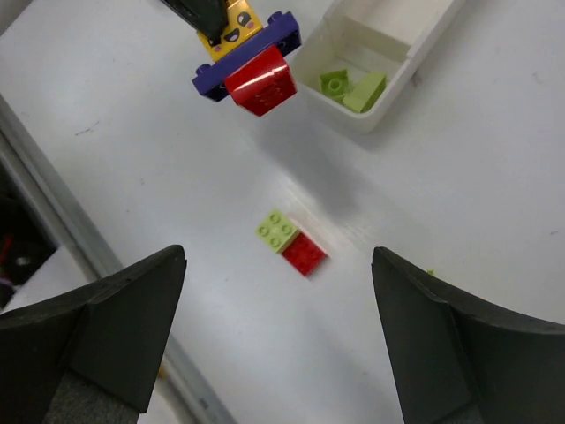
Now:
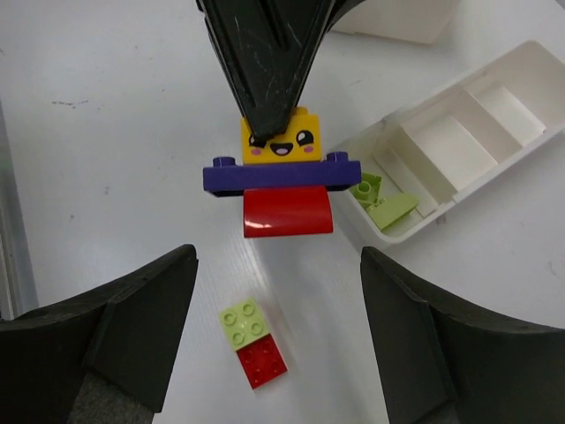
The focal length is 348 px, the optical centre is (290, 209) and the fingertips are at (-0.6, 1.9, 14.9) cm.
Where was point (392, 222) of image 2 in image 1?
[367, 101]
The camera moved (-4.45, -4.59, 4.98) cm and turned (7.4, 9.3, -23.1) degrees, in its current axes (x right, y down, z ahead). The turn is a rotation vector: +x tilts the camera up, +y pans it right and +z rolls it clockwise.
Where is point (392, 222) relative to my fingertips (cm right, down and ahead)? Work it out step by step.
In image 1: (367, 101)
Lens distortion: small
Without the rotation = (367, 101) rotated by (-7.4, -9.3, 23.1) degrees = (335, 175)
Disparity in x = 335 - 392 = -57 px
Pixels from centre = 335 - 290 = 45 px
Depth = (focal length * move right - pixels from centre * move ahead) / disparity = (348 * (-4.45) - 45 * 4.98) / (-57) = (-1548.6 - 224.1) / (-57) = -1772.7 / (-57) = 31.1 cm
Right of the camera = (x - centre x) * depth / focal length = (392 - 290) * 31.1 / 348 = 9.1 cm
Down from the camera = (y - centre y) * depth / focal length = (222 - 209) * 31.1 / 348 = 1.2 cm
Offset = (right, down, depth) - fingertips = (9.1, 1.2, 31.1) - (-0.6, 1.9, 14.9) = (9.7, -0.7, 16.2) cm
Would closing now pinch that exact spot? no
